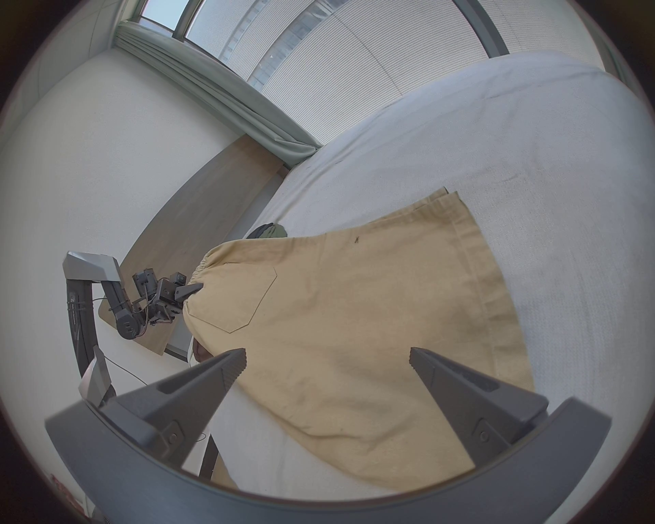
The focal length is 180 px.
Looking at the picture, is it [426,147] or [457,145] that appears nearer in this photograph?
[457,145]

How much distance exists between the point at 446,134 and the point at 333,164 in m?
0.41

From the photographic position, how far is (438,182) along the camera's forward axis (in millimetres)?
198

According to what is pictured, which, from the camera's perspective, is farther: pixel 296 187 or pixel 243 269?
pixel 296 187

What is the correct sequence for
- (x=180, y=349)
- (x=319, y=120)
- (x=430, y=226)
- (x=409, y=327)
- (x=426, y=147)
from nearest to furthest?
(x=409, y=327) < (x=430, y=226) < (x=426, y=147) < (x=180, y=349) < (x=319, y=120)

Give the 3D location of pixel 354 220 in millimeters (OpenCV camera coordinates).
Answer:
(47, -71, 287)

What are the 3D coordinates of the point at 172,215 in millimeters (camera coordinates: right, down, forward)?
(-815, -253, 735)

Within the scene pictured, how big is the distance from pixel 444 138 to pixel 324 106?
1.05 metres

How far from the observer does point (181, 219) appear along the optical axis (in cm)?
76.7

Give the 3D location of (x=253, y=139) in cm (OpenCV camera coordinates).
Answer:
(-54.6, -92.9, 111.0)

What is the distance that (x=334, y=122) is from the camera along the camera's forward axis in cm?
99.2

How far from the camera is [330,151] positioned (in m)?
0.77

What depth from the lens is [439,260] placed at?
145 millimetres

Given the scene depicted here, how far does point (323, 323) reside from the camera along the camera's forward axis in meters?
0.19

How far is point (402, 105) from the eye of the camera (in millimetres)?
521

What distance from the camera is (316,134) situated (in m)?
1.08

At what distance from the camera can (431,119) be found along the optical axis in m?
0.30

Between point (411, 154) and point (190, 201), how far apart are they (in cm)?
106.6

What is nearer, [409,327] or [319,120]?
[409,327]

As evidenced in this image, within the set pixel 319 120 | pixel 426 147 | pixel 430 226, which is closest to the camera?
pixel 430 226

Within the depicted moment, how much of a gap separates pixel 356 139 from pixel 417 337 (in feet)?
2.39

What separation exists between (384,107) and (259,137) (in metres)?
0.83

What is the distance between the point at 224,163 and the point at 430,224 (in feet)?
4.13
